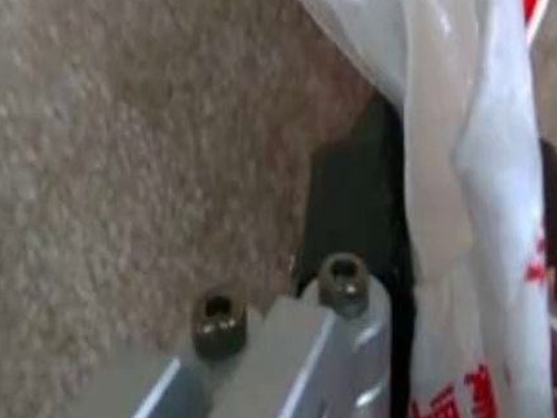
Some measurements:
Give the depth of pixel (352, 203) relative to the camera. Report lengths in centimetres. about 10.9 centimetres
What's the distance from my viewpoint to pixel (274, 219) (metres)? about 0.161 metres
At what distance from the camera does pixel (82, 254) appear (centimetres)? about 15.6 centimetres
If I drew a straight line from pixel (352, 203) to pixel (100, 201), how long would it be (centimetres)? about 7.4 centimetres
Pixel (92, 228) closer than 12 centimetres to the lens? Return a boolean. false
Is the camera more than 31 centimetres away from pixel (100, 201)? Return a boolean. false
